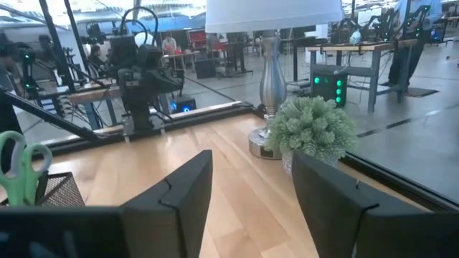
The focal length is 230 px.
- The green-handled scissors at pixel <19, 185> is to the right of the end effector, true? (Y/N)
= N
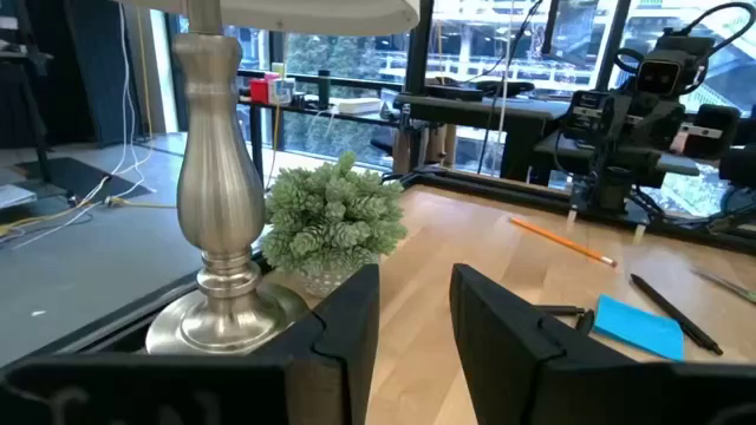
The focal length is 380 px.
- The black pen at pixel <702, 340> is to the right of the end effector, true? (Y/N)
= Y
